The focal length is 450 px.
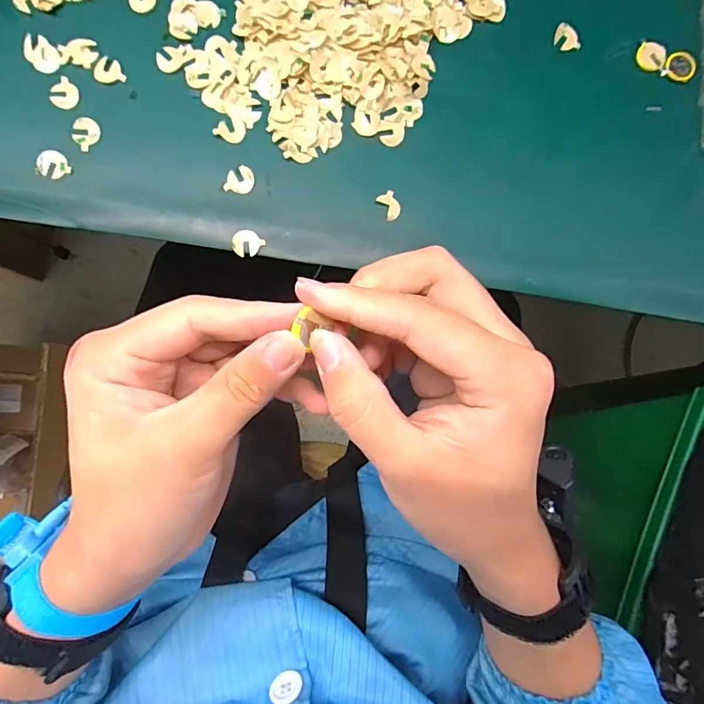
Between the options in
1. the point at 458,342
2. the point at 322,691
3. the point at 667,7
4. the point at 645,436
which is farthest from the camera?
the point at 645,436

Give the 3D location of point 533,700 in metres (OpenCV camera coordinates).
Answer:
(0.099, 0.190, 0.248)

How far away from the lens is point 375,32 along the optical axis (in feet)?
0.986

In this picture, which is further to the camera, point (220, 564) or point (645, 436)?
point (645, 436)

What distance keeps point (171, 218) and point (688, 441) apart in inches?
20.08

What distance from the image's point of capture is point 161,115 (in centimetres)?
30.2

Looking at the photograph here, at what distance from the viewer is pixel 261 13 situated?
30.2 cm

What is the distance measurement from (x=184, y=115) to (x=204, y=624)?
0.335 metres

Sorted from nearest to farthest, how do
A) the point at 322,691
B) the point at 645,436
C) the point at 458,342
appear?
the point at 458,342
the point at 322,691
the point at 645,436

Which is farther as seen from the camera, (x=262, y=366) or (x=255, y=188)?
(x=255, y=188)

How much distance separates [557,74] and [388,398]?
11.11 inches

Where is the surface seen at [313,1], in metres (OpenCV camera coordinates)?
(-0.026, -0.234, 0.304)

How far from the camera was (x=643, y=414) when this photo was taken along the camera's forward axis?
1.885 feet

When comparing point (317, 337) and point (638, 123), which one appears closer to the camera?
point (317, 337)

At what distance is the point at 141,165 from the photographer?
301 mm

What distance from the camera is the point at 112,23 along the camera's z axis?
11.91 inches

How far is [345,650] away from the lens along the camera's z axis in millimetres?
290

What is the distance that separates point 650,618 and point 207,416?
459 millimetres

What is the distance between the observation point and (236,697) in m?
0.278

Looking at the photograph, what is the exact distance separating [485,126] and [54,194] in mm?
291

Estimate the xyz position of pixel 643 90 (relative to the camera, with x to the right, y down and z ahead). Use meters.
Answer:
(0.201, -0.180, 0.313)

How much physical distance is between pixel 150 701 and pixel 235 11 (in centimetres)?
44.3

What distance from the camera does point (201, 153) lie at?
30.0cm
